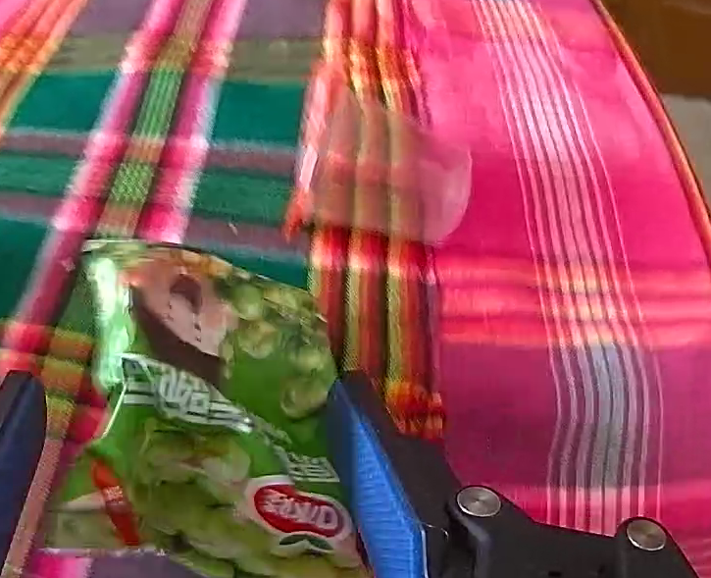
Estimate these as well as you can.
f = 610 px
The spot at pixel (471,280) appears at a camera distance of 159 millimeters.
The depth of the spot at pixel (174,235) is 160 millimeters.
The spot at pixel (431,116) and the spot at pixel (573,289) differ in depth, and the closer of them is the spot at pixel (573,289).
Between the spot at pixel (146,359) and the spot at pixel (534,46), the more distant from the lens is the spot at pixel (534,46).
Seen from the camera, the spot at pixel (607,345) lies at a depth of 152 millimeters.
